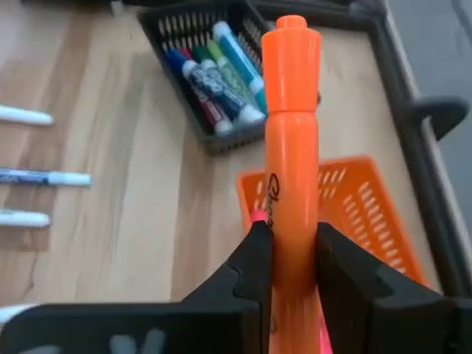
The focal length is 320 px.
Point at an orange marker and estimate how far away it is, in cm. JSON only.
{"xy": [292, 43], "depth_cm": 9.1}
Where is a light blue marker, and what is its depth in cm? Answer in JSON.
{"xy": [222, 32], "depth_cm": 32.5}
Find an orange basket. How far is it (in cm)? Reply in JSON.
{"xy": [357, 210], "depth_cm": 26.8}
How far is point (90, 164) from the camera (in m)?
0.271
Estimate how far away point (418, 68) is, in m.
1.772
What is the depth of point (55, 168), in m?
0.264
